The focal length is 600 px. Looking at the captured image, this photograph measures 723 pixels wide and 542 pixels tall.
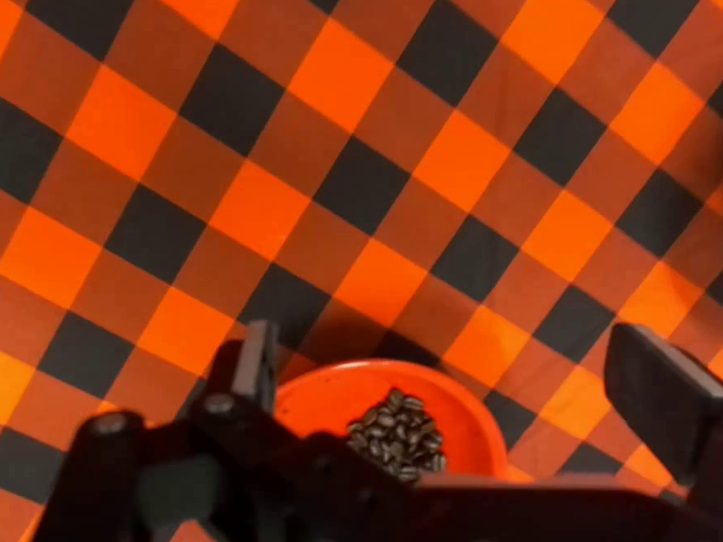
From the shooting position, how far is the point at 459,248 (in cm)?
34.4

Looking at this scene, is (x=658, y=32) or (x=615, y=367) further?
(x=658, y=32)

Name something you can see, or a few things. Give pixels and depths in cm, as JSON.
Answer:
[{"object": "orange bowl", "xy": [471, 436], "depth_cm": 34.4}]

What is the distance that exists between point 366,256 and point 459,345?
8.4 cm

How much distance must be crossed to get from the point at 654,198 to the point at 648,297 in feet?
0.206

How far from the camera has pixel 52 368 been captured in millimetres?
321

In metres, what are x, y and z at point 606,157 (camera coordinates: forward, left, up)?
(0.342, -0.134, 0.063)

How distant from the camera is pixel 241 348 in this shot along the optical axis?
0.451ft

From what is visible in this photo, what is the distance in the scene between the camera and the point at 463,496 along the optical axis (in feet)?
0.299

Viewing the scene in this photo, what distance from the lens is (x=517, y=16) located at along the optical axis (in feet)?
1.007

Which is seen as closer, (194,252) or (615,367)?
(615,367)

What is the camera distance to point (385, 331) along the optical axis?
13.90 inches

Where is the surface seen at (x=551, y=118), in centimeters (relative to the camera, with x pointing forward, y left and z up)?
(32.8, -10.0, 8.1)

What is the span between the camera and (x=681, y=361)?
0.142m

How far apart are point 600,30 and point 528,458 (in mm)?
264

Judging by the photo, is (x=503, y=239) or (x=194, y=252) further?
(x=503, y=239)

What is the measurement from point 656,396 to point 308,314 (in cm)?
22.0

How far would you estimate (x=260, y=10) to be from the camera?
11.13 inches
